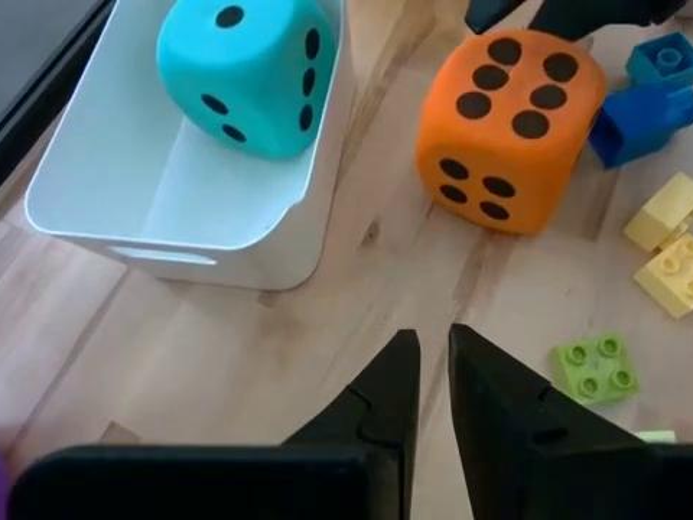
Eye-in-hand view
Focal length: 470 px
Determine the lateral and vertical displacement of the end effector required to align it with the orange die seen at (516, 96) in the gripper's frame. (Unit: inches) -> 1.9 right; 2.2 up
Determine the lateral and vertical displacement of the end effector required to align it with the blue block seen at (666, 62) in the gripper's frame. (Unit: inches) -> 6.4 right; 3.0 up
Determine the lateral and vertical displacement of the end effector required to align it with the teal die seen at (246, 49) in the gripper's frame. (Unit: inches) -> 3.4 left; 3.1 up
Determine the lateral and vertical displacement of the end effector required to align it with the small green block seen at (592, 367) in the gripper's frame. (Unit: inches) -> 3.5 right; 2.8 down
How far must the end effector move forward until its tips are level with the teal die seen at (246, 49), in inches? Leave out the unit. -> 6.8
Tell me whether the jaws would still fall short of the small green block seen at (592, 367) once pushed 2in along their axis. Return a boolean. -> True
